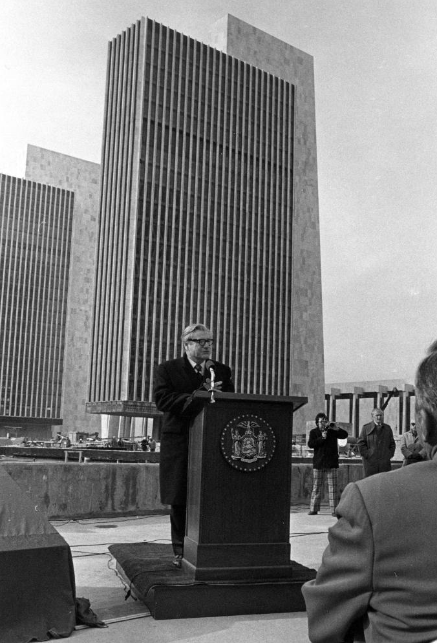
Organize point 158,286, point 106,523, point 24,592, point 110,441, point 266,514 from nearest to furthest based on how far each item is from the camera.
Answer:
point 24,592
point 266,514
point 106,523
point 110,441
point 158,286

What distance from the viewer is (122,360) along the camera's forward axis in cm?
6817

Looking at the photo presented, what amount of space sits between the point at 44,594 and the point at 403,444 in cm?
828

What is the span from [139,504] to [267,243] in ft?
226

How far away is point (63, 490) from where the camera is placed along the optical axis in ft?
28.3

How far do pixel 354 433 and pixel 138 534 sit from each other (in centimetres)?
5938

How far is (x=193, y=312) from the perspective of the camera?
72.8m

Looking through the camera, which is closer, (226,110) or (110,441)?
(110,441)

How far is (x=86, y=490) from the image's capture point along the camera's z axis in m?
8.88

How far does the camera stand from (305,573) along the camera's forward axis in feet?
15.0

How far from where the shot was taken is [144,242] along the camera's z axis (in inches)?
2712

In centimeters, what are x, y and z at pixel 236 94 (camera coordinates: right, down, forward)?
(205, -2631, 7625)

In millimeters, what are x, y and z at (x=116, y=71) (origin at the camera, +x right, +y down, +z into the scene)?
(-11301, -27594, 72712)

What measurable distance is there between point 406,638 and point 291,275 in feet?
253

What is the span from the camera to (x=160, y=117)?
7137 cm

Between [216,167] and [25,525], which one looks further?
[216,167]

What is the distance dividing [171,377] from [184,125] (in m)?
71.9

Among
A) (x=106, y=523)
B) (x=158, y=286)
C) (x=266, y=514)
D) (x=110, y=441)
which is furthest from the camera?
(x=158, y=286)

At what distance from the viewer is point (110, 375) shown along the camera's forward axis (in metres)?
68.8

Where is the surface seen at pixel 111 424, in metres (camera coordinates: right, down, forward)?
(-11.69, 11.23, 72.12)

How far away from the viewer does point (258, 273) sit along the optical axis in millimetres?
76313

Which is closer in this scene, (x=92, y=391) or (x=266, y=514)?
(x=266, y=514)

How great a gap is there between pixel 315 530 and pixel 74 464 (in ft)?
10.8
